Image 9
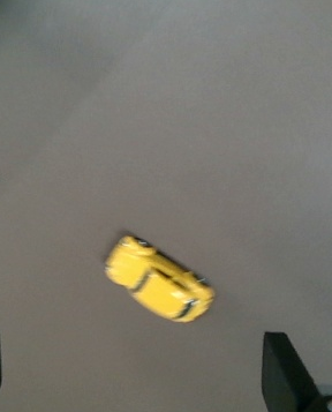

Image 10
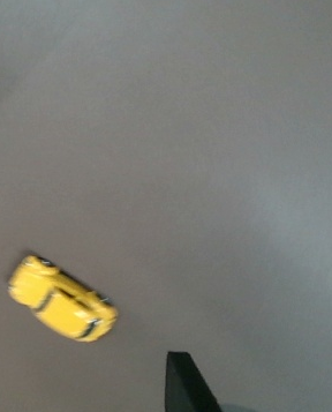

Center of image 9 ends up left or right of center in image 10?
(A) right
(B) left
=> B
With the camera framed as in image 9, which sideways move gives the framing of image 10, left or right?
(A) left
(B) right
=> B
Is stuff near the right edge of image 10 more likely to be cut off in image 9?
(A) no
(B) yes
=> B
